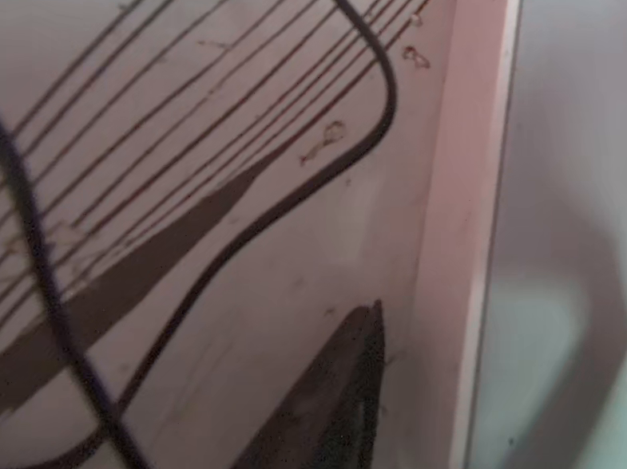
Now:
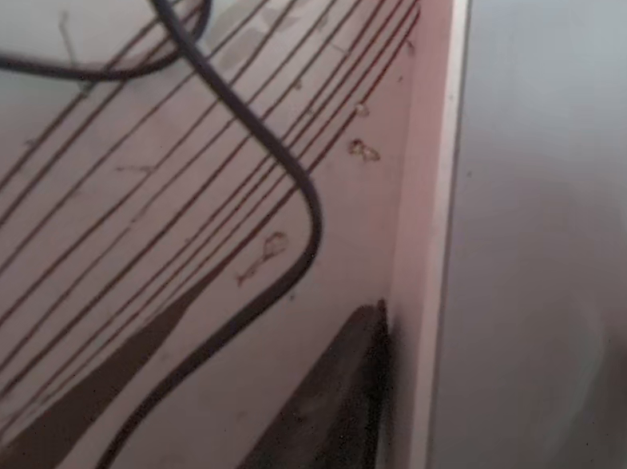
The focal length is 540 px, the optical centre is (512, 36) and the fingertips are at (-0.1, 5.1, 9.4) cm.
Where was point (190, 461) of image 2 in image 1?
[251, 318]
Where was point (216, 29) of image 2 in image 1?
out of view
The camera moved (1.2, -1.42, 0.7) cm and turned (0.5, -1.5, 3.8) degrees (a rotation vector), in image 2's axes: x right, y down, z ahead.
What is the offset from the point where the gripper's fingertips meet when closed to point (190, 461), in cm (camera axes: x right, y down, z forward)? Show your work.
In image 1: (251, 318)
Lens distortion: small
With the camera's turn undone = (251, 318) rotated by (-0.5, 1.5, -3.8) degrees = (286, 337)
Shift in y = 337 - 461 = -124 px
Pixels from centre = 337 - 36 = 301 px
Depth = (focal length * move down - pixels from centre * move ahead) / shift = (540 * (-1.42) - 301 * 0.7) / (-124) = (-766.8 - 210.7) / (-124) = -977.5 / (-124) = 7.9 cm
Right of the camera: about -4.7 cm
Down from the camera: about 5.8 cm
Offset = (right, down, depth) - fingertips = (-4.7, 5.8, 7.9) - (-0.1, 5.1, 9.4) = (-4.6, 0.7, -1.5) cm
Would the fingertips close on that exact spot? maybe
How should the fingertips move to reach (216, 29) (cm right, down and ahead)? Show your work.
In image 1: out of view, so can't triangulate
Depth by eye: about 9.3 cm
Right of the camera = (x - centre x) * depth / focal length = (216 - 512) * 9.3 / 540 = -5.1 cm
Down from the camera = (y - centre y) * depth / focal length = (29 - 36) * 9.3 / 540 = -0.1 cm
Offset = (right, down, depth) - fingertips = (-5.1, -0.1, 9.3) - (-0.1, 5.1, 9.4) = (-5.0, -5.2, -0.1) cm
Would the fingertips close on that exact spot? no
